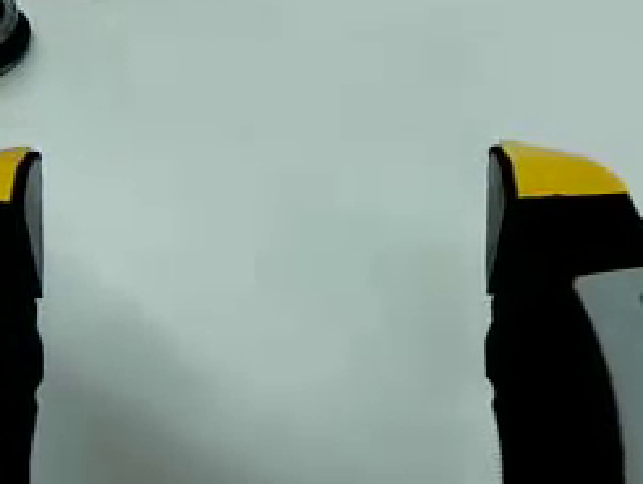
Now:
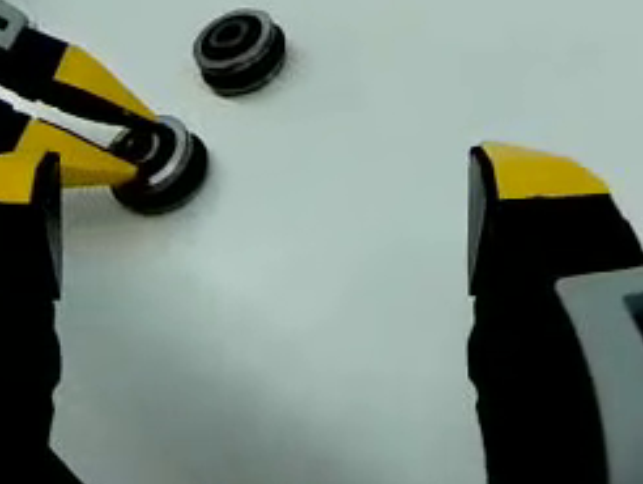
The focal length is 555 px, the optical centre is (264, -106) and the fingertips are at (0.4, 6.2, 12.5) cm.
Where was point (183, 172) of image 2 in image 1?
[2, 45]
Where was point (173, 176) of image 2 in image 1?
out of view
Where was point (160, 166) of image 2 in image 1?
out of view
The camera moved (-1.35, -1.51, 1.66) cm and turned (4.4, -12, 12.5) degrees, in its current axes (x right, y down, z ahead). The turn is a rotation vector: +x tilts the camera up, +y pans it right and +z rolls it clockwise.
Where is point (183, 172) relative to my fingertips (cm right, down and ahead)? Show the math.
Match in image 1: (2, 45)
Lens distortion: too large to triangulate
Depth ~ 19.3 cm
Right of the camera ~ -3.1 cm
Down from the camera ~ 10.7 cm
From the fingertips = (right, down, depth) - fingertips = (-3.1, 10.7, 19.3) - (0.4, 6.2, 12.5) = (-3.5, 4.5, 6.8) cm
Between the fingers? no
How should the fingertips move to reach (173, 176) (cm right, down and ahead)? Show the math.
Match in image 1: out of view, so can't triangulate
Depth ~ 19.0 cm
Right of the camera ~ -3.5 cm
Down from the camera ~ 10.7 cm
From the fingertips = (right, down, depth) - fingertips = (-3.5, 10.7, 19.0) - (0.4, 6.2, 12.5) = (-3.9, 4.5, 6.5) cm
Between the fingers? no
